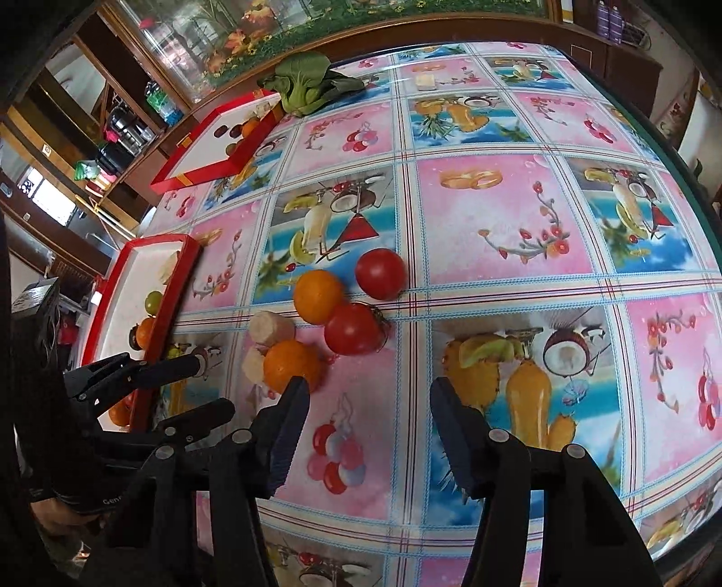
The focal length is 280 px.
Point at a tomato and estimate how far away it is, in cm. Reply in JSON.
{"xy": [379, 272], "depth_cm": 16.5}
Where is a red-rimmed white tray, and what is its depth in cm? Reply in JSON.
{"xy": [136, 274], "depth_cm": 30.8}
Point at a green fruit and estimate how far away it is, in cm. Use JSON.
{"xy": [154, 298], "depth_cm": 24.2}
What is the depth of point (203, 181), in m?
0.34
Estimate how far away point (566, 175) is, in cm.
17.8
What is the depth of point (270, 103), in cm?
39.0
